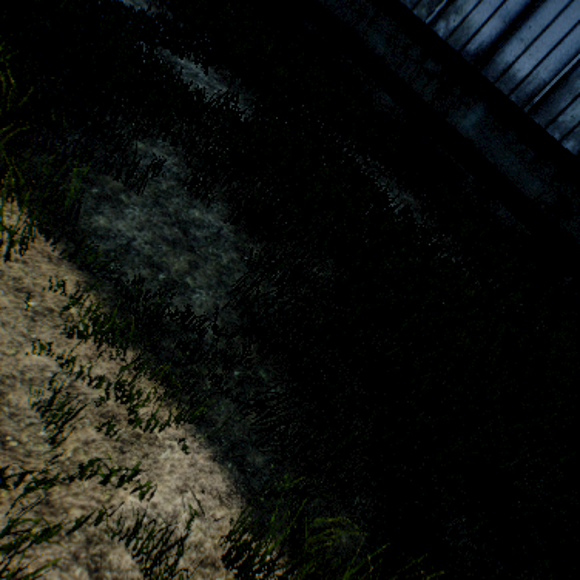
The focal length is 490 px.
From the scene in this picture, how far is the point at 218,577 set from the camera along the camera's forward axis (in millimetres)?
2712

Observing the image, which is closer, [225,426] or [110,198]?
[225,426]

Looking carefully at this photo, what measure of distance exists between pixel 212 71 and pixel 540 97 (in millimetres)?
6319

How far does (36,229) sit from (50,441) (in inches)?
59.8

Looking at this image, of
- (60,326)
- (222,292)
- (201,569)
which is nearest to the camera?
(201,569)

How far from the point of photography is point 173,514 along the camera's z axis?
2.83 meters

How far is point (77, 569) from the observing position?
243 cm

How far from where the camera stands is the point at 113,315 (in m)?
3.32

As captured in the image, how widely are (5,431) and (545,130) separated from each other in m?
9.86

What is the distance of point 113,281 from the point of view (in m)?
3.77

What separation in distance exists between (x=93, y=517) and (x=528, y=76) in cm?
1045

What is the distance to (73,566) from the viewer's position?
243cm

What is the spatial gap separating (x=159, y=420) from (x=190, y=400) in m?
0.25

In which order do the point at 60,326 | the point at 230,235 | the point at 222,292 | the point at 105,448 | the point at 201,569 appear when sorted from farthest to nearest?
the point at 230,235
the point at 222,292
the point at 60,326
the point at 105,448
the point at 201,569

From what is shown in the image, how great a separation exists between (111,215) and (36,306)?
1208 mm

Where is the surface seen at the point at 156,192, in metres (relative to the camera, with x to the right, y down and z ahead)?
(-1.23, -0.92, 4.82)

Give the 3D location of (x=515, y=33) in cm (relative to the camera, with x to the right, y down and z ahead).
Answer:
(459, -519, 950)

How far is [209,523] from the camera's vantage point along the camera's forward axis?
289 cm

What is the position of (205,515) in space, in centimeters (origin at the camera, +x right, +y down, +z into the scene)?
(-47, 130, 291)

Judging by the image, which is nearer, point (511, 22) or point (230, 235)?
point (230, 235)

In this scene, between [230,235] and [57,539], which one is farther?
[230,235]

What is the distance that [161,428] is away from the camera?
10.1 ft

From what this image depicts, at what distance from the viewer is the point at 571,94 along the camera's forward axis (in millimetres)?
9064
